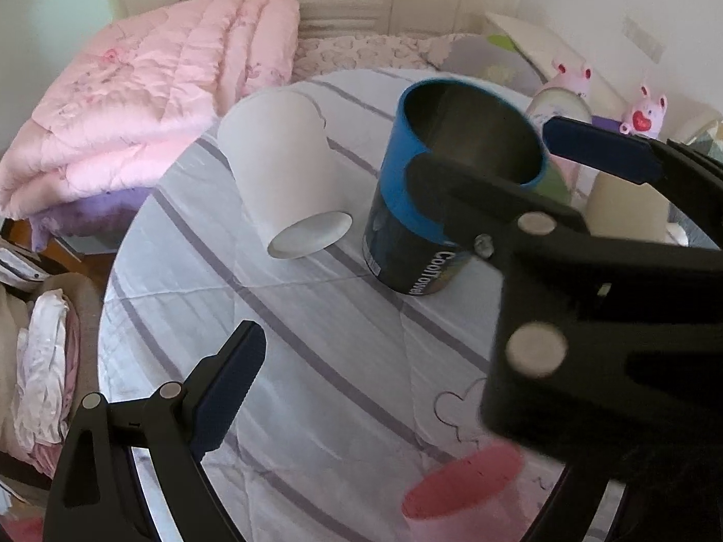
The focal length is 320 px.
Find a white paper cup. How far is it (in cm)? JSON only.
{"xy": [284, 169], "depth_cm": 15.8}
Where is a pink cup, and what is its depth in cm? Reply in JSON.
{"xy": [461, 484], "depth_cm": 12.5}
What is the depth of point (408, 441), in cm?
14.3
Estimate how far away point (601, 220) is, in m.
0.182
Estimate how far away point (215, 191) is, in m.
0.210
